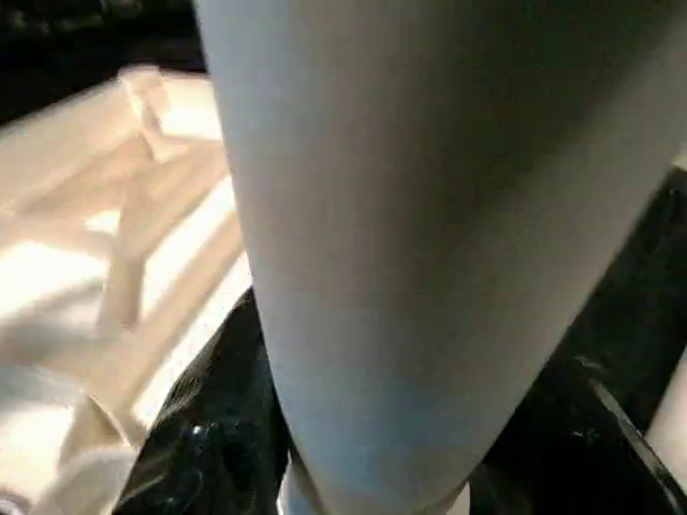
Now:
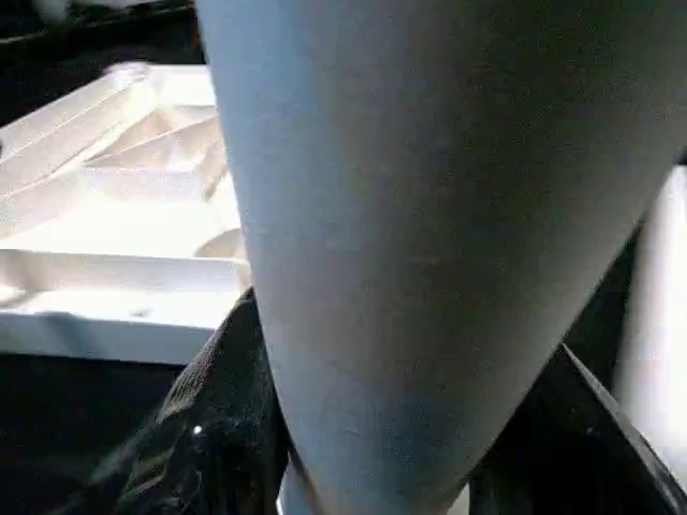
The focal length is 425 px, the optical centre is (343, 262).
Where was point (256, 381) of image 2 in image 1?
on the gripper
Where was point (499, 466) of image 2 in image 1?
on the gripper
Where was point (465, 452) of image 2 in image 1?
on the gripper
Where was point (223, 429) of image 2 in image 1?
on the gripper
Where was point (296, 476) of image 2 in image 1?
on the gripper
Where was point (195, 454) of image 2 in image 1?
on the gripper
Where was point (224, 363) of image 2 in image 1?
on the gripper
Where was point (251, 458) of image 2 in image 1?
on the gripper
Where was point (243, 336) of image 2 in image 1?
on the gripper
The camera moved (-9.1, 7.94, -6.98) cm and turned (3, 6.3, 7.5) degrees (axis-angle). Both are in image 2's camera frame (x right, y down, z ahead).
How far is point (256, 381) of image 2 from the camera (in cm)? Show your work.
Same point in image 1: it moves with the camera, so can't triangulate
Depth by eye ≈ 7.0 cm
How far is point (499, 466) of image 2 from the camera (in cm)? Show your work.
Same point in image 1: it moves with the camera, so can't triangulate
Depth by eye ≈ 7.7 cm
